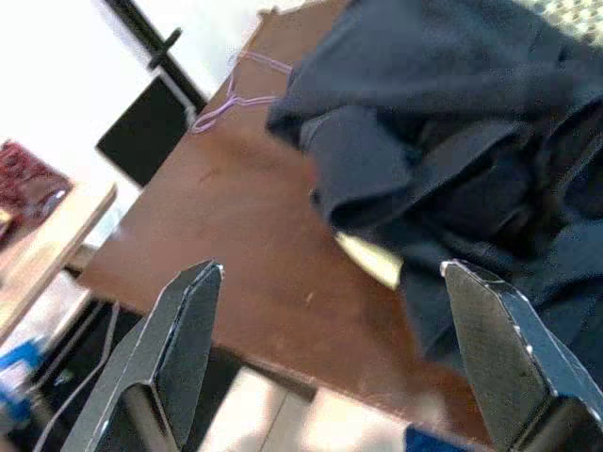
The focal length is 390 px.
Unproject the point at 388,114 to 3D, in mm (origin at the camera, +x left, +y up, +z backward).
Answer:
(-55, 70, -245)

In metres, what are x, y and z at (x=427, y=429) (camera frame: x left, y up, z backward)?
(-0.082, -0.137, -0.252)

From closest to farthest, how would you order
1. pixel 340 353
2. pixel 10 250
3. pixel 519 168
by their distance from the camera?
pixel 519 168 < pixel 340 353 < pixel 10 250

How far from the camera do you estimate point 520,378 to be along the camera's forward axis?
2.80 inches

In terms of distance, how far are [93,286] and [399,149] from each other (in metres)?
0.548

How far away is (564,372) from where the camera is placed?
66 millimetres

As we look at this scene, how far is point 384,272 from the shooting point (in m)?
0.218

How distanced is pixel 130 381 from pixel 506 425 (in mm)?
72

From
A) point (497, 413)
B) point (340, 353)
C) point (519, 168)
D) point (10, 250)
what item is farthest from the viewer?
point (10, 250)

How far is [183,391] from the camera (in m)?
0.078

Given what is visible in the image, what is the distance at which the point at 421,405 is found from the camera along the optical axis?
0.857 ft

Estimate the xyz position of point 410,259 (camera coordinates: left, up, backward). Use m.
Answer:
(-0.058, -0.019, -0.209)

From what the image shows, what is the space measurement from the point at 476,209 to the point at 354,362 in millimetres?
160

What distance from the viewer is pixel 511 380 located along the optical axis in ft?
0.244

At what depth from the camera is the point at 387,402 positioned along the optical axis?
10.77 inches

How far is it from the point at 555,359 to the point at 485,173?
0.157 metres

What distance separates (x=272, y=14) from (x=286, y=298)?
797mm

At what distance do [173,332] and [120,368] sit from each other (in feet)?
0.036

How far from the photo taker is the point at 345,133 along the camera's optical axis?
241 mm

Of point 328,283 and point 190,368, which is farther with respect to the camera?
point 328,283

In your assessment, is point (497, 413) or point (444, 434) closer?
point (497, 413)

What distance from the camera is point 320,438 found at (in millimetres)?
1008

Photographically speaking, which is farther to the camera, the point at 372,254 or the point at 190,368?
the point at 372,254
